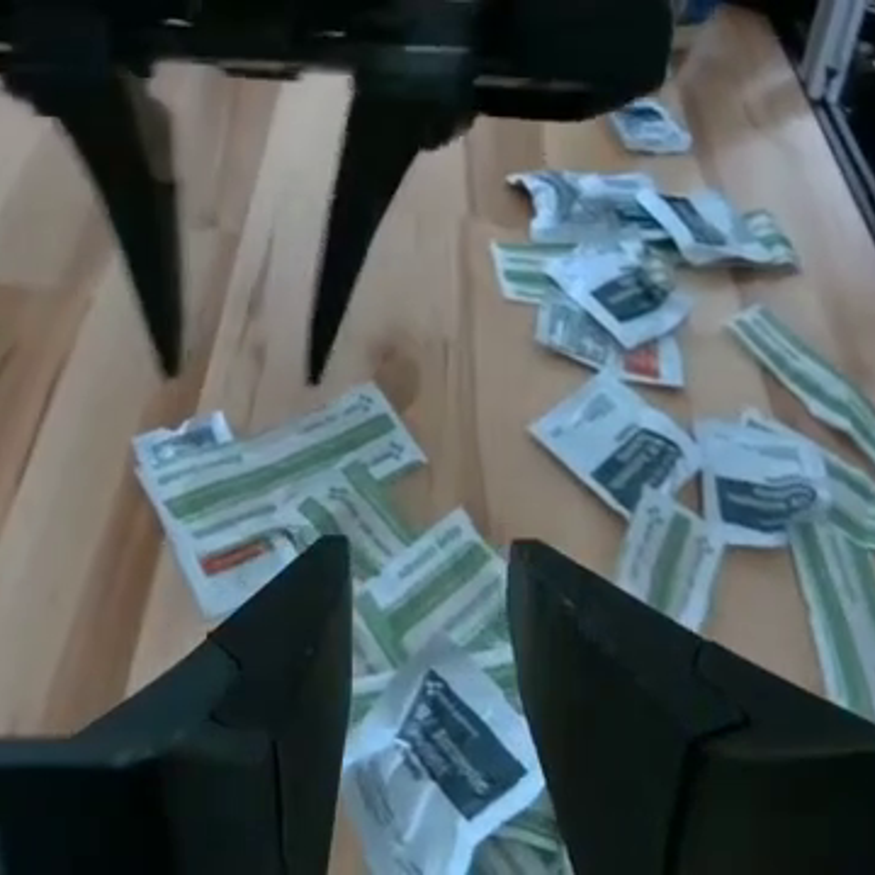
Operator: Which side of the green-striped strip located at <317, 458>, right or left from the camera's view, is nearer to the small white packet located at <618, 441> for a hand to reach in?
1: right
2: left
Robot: 1: right
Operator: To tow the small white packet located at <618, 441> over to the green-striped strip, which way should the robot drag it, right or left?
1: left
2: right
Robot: 1: left
